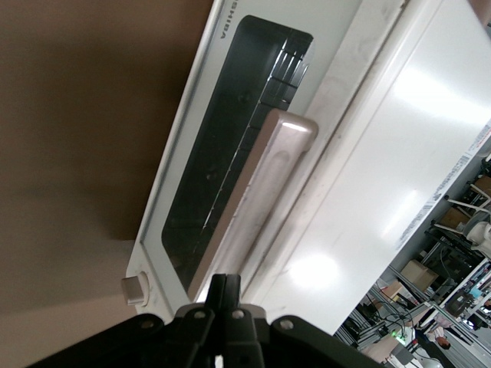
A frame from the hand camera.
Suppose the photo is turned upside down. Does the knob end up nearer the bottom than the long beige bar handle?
no
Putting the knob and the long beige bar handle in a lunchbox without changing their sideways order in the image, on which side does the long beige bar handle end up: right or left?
right
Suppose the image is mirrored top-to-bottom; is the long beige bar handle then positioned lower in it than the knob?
yes
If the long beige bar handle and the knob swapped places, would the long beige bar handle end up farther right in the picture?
no
